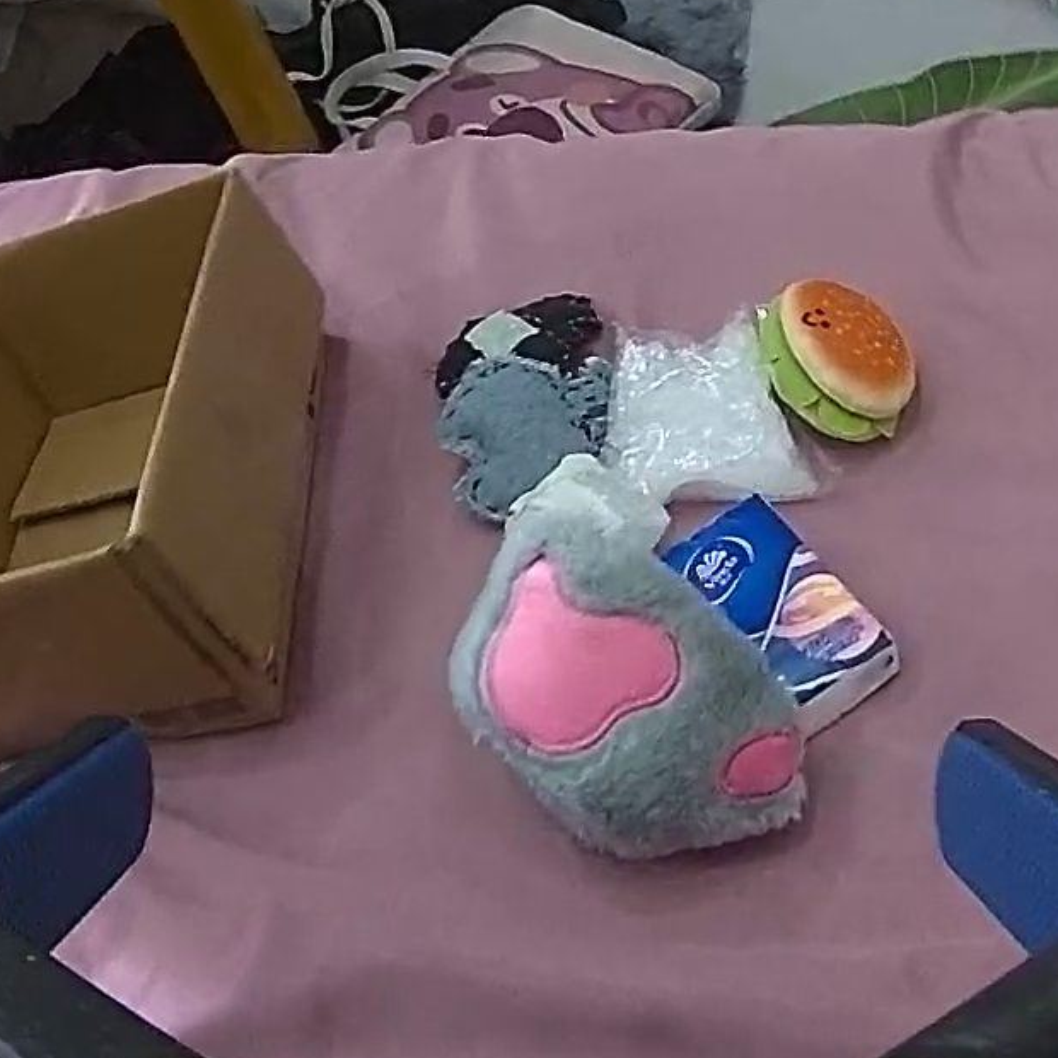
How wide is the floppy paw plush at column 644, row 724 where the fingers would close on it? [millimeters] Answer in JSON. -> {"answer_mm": 62}
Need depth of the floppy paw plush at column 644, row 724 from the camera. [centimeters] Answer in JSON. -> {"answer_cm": 29.2}
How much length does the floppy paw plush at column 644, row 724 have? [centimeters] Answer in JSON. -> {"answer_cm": 9.7}
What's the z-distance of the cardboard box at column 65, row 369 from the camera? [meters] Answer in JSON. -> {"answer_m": 0.535}
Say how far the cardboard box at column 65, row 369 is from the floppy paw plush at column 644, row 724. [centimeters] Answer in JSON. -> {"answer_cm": 35.1}
